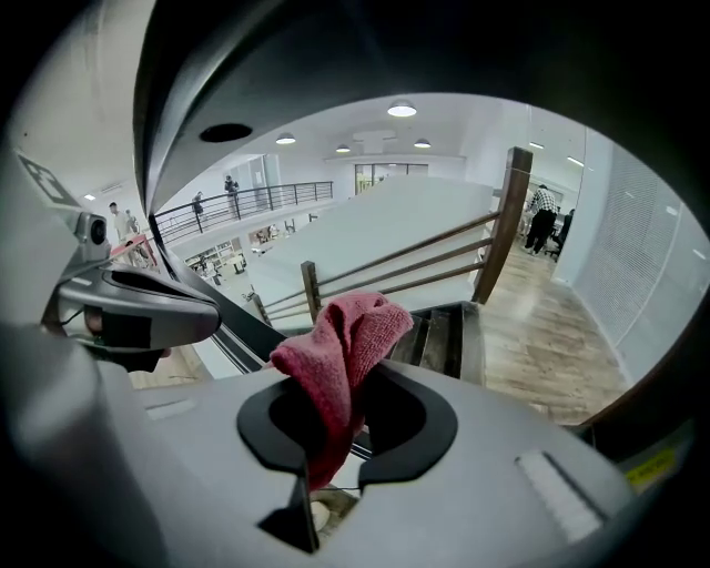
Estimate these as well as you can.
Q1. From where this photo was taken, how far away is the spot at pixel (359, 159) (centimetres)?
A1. 586.0 centimetres

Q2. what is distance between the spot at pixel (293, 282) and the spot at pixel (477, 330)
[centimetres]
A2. 238.1 centimetres

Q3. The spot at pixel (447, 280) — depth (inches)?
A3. 51.9 inches

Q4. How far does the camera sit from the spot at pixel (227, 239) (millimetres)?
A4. 3888 millimetres

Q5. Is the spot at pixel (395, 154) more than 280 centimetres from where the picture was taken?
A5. Yep

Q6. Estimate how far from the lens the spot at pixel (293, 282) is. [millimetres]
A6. 2511 millimetres

